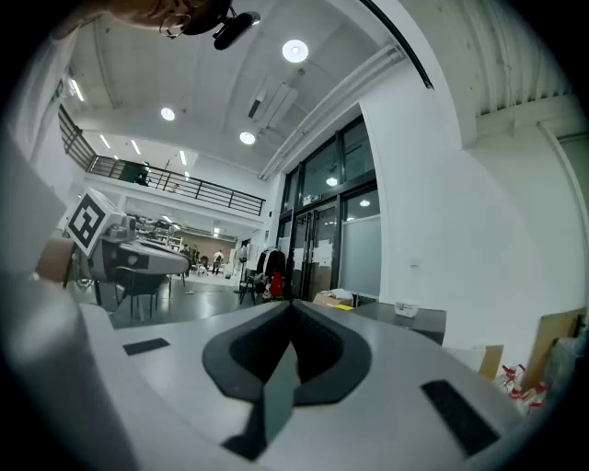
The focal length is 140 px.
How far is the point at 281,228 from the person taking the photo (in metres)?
4.870

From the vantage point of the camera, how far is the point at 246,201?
5565 millimetres

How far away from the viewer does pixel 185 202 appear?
4.357 meters

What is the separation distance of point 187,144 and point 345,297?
282.88 inches

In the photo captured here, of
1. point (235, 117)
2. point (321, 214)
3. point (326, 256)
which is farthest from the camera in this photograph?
point (235, 117)

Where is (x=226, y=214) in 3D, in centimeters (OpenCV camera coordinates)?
(-269.4, -69.8, 511.2)

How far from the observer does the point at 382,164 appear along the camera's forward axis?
1709mm

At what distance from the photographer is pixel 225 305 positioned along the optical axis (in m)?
2.655

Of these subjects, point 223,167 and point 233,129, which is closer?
point 233,129

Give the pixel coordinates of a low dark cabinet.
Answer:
(414, 318)

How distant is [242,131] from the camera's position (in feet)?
14.305

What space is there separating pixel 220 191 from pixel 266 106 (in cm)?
349.5

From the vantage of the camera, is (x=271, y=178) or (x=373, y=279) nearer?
(x=373, y=279)

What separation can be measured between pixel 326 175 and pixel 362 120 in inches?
67.02

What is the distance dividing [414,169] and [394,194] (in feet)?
1.342

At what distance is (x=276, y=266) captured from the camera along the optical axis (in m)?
3.573

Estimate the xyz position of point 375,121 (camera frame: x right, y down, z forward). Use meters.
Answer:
(1.414, -1.965, 1.867)

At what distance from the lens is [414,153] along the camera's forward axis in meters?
1.294
